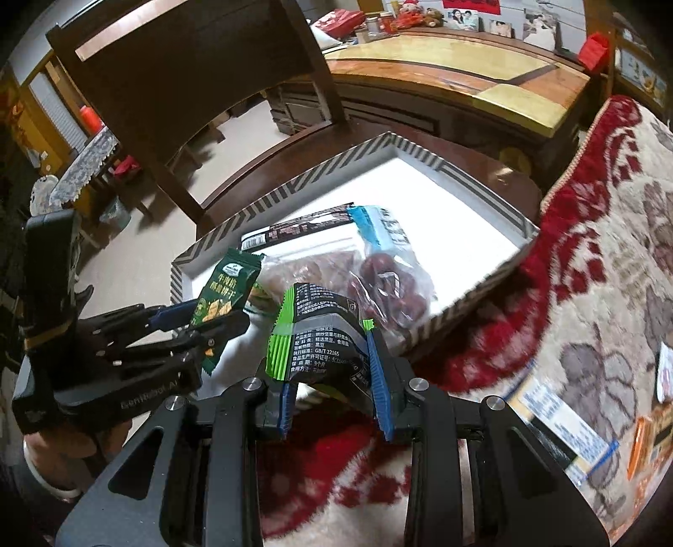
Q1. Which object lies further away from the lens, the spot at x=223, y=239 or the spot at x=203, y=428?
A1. The spot at x=223, y=239

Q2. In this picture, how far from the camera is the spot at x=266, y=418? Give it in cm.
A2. 7 cm

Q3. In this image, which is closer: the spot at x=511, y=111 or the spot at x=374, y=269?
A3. The spot at x=374, y=269

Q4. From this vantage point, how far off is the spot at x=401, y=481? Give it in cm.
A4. 14 cm

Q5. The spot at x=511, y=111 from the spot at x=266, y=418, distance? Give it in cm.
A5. 53 cm

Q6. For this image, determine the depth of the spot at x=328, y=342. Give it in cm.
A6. 9 cm

